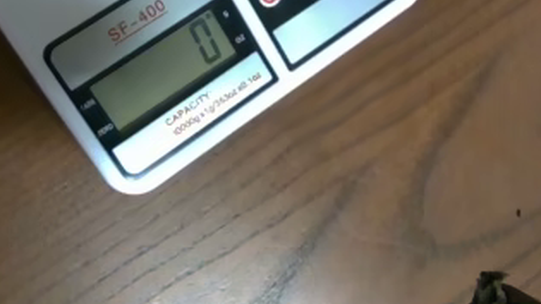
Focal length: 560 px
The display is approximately 1.8 centimetres in width.
